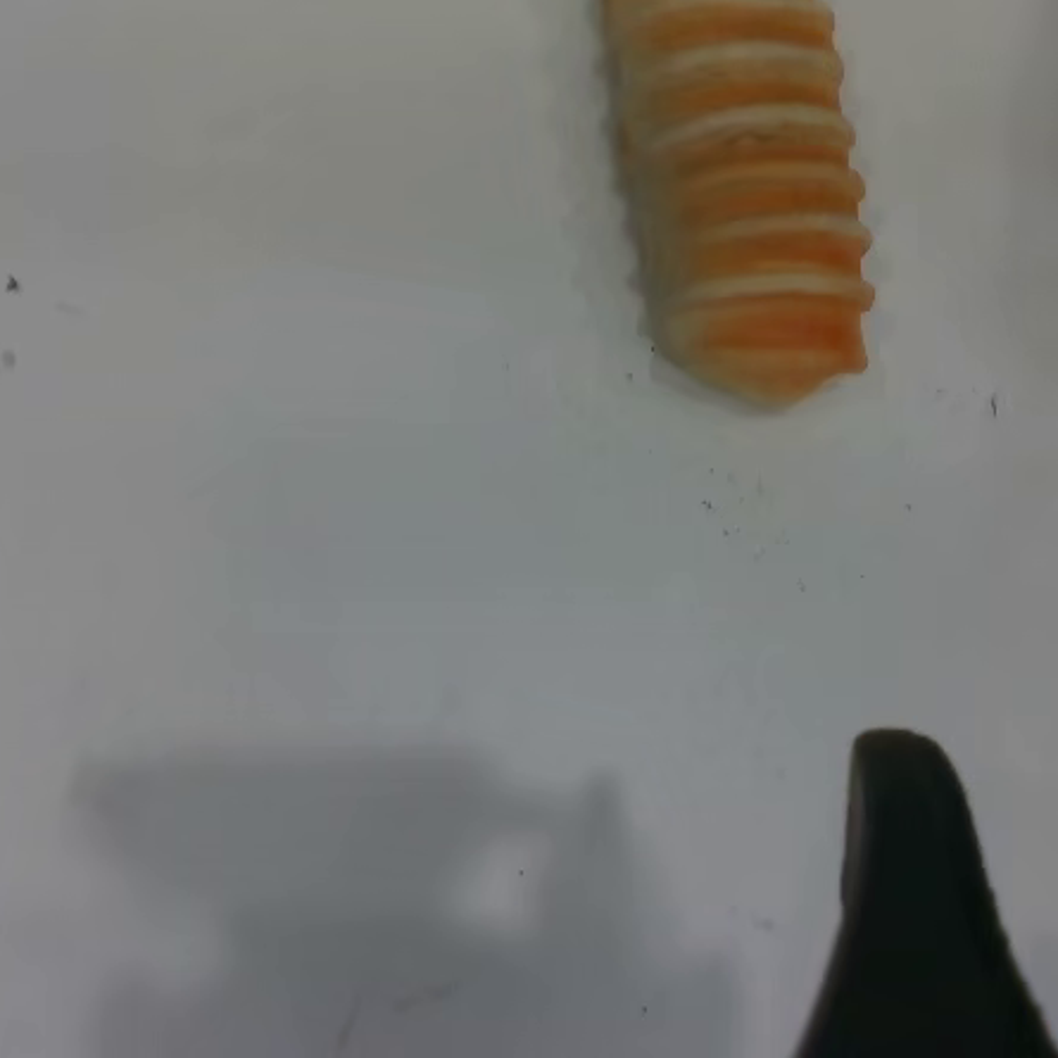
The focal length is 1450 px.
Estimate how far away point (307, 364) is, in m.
0.40
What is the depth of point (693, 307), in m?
0.38
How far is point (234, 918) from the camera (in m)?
0.36
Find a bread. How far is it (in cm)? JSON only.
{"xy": [735, 131], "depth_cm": 38.6}
